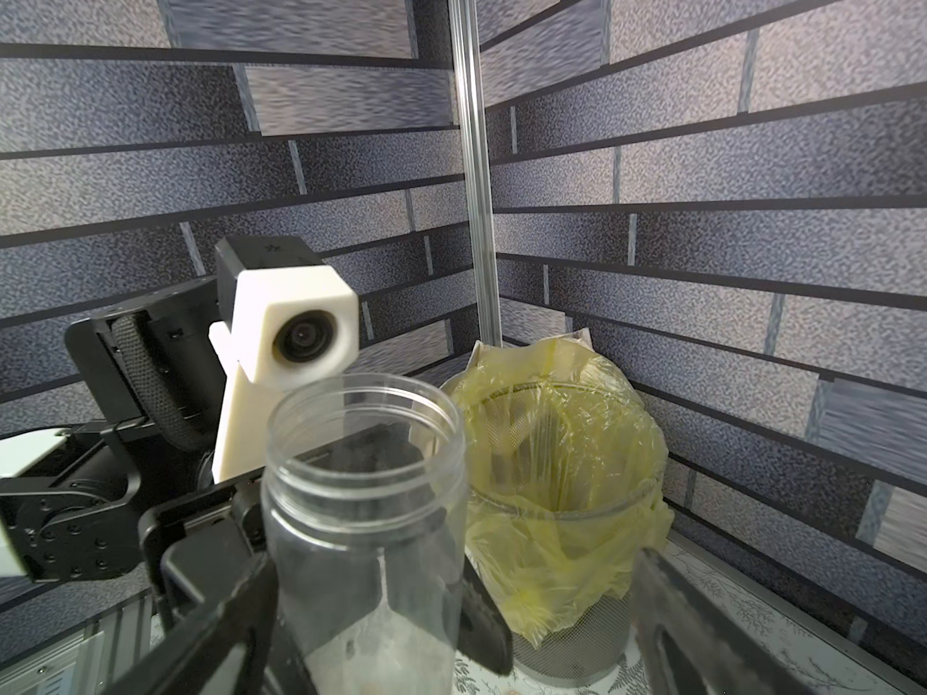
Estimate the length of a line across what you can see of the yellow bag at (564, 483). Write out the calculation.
Physical size ~ 28.6 cm
Opposite edges: (544, 339), (582, 612)
Size in the image = sqrt((582 - 544)**2 + (612 - 339)**2) = 276 px
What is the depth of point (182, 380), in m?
0.191
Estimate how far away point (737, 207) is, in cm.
45.9
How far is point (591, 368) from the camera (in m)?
0.514
